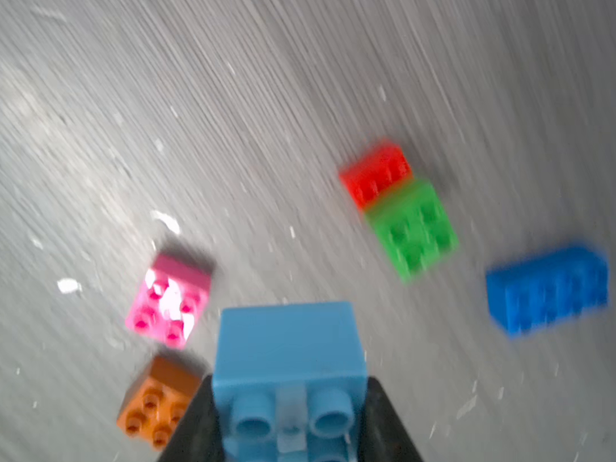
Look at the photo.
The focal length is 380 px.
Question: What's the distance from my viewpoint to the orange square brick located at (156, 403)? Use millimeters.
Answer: 194 millimeters

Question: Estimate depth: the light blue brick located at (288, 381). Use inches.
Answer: 3.0 inches

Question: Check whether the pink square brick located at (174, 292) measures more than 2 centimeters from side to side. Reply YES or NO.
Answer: YES

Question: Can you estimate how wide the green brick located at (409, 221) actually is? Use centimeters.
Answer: 3.2 centimeters

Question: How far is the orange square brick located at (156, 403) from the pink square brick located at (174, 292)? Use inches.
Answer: 2.3 inches

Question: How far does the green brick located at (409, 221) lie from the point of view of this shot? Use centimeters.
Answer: 17.0 centimeters

